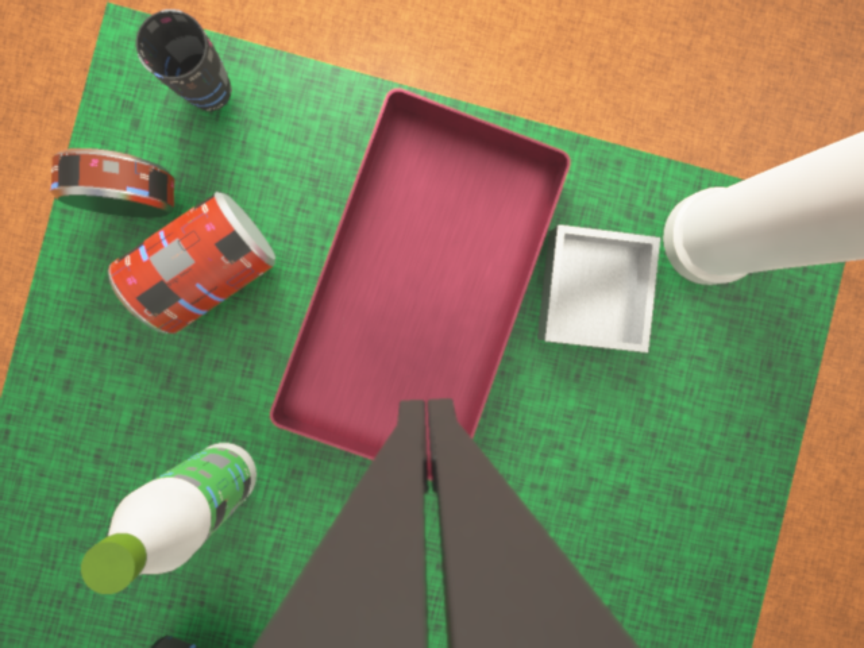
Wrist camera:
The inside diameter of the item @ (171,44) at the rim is 52 mm.
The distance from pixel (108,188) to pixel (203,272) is 90 mm.
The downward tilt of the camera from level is 87°.
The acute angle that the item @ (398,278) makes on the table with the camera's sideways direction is 70°.
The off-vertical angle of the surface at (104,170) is 69°.
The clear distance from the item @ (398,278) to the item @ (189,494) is 48 mm.
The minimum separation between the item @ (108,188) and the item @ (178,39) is 63 mm.
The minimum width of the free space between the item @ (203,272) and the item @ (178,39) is 85 mm.
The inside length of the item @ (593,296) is 93 mm.
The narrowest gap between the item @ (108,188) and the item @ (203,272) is 15 mm.
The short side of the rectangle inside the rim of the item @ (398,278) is 169 mm.
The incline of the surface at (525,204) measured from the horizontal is 0°.
